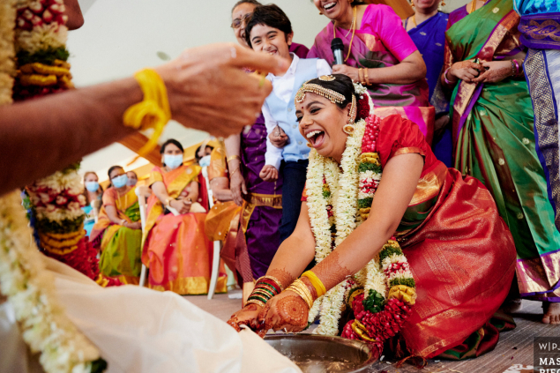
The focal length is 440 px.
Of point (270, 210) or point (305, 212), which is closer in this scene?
point (305, 212)

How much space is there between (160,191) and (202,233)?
0.76 metres

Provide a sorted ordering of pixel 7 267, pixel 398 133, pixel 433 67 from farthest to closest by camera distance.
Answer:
pixel 433 67
pixel 398 133
pixel 7 267

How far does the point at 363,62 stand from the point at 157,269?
3.29m

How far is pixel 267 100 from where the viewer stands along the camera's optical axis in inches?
113

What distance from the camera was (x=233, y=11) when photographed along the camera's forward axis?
129 inches

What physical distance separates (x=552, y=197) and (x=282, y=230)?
1.46 meters

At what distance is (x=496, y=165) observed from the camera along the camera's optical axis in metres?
2.52

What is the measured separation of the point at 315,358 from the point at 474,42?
2154mm

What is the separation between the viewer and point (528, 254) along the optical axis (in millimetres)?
2412

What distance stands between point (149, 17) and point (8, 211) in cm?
538

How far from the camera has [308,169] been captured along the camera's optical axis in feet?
7.32

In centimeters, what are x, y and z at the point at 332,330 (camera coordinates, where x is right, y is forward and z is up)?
(23, 193, -63)

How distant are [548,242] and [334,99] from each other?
1.43 metres

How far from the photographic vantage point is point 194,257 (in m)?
4.72

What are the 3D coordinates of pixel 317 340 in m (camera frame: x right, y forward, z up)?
(0.13, 1.58, -0.56)

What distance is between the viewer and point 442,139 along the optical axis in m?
2.90

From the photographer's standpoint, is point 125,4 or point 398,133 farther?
point 125,4

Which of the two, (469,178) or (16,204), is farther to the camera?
(469,178)

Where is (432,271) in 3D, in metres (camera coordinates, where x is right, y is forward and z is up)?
(0.65, 1.86, -0.36)

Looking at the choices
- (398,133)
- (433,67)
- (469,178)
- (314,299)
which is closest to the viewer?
(314,299)

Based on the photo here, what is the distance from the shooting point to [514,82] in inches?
99.2

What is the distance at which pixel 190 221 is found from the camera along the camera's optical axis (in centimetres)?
491
